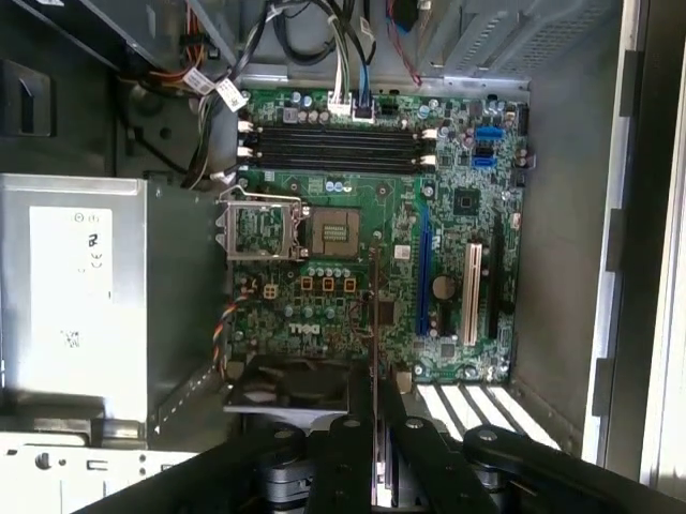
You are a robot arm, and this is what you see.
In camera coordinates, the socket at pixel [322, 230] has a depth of 36.1 centimetres.
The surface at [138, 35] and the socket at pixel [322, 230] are 19.0 centimetres apart.
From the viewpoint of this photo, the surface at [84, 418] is 22.0 centimetres away.
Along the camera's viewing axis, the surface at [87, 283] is 22.3 centimetres out.
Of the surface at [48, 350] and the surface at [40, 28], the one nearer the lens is the surface at [48, 350].
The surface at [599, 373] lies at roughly 21.8 centimetres from the camera.
